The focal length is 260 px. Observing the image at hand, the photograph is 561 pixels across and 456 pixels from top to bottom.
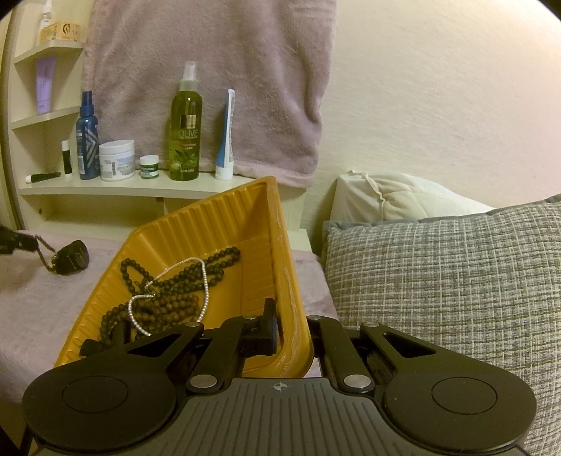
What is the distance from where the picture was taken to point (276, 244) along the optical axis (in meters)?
0.154

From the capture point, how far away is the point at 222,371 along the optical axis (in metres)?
0.061

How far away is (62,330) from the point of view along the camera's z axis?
20.4cm

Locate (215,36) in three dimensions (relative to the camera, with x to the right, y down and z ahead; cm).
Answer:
(-9.7, -30.1, 28.5)

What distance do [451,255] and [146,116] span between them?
17.94 inches

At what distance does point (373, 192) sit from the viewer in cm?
37.9

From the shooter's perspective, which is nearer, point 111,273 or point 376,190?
point 111,273

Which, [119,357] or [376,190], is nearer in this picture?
[119,357]

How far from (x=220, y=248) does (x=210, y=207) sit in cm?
5.3

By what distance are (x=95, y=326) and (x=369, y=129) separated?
0.476 meters

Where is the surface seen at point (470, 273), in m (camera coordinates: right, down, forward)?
(0.187, 0.028, 0.213)

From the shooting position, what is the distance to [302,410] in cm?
4.8

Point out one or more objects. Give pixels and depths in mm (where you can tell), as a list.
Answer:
- white pillow [396,196]: 352 mm
- tilted yellow tray [280,245]: 153 mm
- olive spray bottle [185,129]: 325 mm
- grey checked pillow [438,280]: 231 mm
- white pearl strand [205,285]

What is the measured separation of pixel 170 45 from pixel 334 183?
368 mm

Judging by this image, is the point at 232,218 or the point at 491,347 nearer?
the point at 491,347

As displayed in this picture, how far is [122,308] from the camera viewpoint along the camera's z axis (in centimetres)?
20.4

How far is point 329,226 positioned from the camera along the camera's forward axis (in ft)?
1.382

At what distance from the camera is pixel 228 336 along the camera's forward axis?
8.0 centimetres
